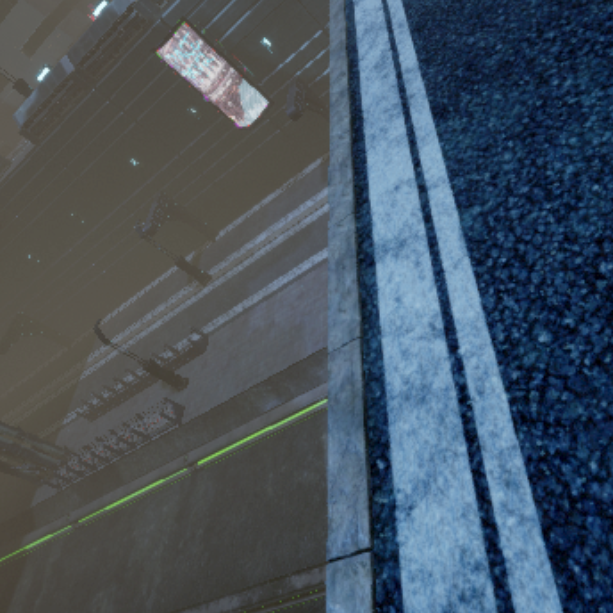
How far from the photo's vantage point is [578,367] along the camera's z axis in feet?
8.37

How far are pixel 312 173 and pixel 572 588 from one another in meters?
32.9

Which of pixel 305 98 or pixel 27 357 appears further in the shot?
pixel 27 357

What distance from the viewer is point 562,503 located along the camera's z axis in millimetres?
2348

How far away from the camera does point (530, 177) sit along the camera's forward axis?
3327 mm

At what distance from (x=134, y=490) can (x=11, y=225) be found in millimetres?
20780

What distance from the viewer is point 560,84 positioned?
354cm

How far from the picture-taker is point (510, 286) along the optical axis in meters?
3.04

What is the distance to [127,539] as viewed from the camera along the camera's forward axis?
1168 inches

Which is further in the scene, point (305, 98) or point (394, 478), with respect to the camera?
point (305, 98)

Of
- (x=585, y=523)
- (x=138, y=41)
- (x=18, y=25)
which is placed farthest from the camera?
(x=18, y=25)

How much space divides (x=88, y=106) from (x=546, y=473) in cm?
3481

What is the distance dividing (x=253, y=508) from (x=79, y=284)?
26251mm

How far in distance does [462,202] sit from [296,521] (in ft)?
66.9

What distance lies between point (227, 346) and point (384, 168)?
26.2m

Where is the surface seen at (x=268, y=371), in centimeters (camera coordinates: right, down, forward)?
(-168, 274, 2641)

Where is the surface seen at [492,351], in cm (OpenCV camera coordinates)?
(95, 21, 292)

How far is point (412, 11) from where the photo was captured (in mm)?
5810

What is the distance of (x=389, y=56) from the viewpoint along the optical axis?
5627 millimetres

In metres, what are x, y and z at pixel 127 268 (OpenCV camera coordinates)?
(-13.09, -3.05, 42.35)

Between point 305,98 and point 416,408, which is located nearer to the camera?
point 416,408

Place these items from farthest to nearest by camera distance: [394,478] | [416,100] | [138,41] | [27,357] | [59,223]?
[27,357], [59,223], [138,41], [416,100], [394,478]

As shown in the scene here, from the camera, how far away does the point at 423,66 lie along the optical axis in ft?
16.4
